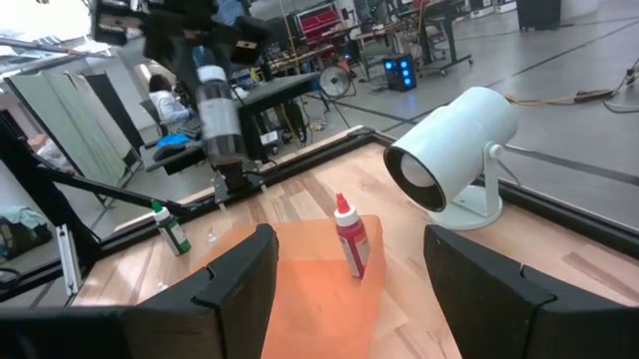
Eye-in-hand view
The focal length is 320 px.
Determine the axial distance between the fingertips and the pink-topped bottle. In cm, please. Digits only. 25.1
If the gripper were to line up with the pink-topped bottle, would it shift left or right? right
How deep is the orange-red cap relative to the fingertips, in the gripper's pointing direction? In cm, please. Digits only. 26.0
